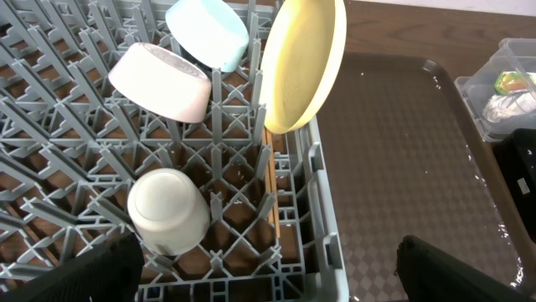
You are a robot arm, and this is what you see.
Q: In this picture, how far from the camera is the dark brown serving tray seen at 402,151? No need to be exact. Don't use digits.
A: four hundred twenty-six millimetres
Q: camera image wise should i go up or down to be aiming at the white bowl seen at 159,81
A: up
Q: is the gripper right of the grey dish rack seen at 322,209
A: no
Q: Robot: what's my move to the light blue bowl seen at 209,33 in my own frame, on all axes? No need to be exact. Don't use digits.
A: seventy-six millimetres left, then fifty-four millimetres up, then three hundred one millimetres forward
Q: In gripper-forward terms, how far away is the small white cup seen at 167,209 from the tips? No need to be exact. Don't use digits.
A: one hundred fourteen millimetres
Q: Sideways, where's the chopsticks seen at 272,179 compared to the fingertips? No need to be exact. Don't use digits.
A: three millimetres right
